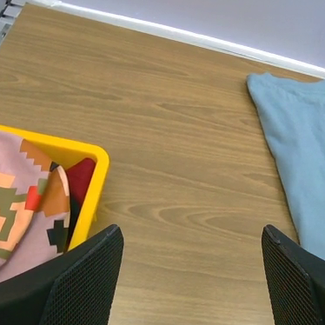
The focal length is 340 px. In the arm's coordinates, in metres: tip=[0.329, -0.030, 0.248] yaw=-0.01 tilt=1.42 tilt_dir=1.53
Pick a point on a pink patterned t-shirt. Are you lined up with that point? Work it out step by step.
Pink patterned t-shirt: at (3, 203)
Spot straight below the gripper: (145, 323)
Error right in the picture ≈ -0.129 m
Error up in the picture ≈ 0.070 m
Picture right, in the arm's axes = (cos(yaw), sin(yaw)) = (cos(-0.01), sin(-0.01)) = (1.000, -0.010)
Picture up, in the arm's axes = (-sin(yaw), cos(yaw)) = (0.010, 1.000)
Move = error right × picture right + error up × picture up = -0.129 × (1.000, -0.010) + 0.070 × (0.010, 1.000) = (-0.128, 0.071) m
New position = tip + move = (0.329, -0.030) + (-0.128, 0.071) = (0.201, 0.041) m
Length of the move = √((-0.128)² + 0.071²) = 0.146 m
Lined up (within 0.02 m)? 0.146 ≥ 0.02, so no
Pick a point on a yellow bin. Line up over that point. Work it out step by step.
Yellow bin: at (99, 174)
Spot straight below the gripper: (145, 323)
Error right in the picture ≈ -0.062 m
Error up in the picture ≈ 0.128 m
Picture right, in the arm's axes = (cos(yaw), sin(yaw)) = (cos(-0.01), sin(-0.01)) = (1.000, -0.010)
Picture up, in the arm's axes = (-sin(yaw), cos(yaw)) = (0.010, 1.000)
Move = error right × picture right + error up × picture up = -0.062 × (1.000, -0.010) + 0.128 × (0.010, 1.000) = (-0.061, 0.129) m
New position = tip + move = (0.329, -0.030) + (-0.061, 0.129) = (0.268, 0.099) m
Length of the move = √((-0.061)² + 0.129²) = 0.143 m
Lined up before the move (within 0.02 m)? 0.143 ≥ 0.02, so no
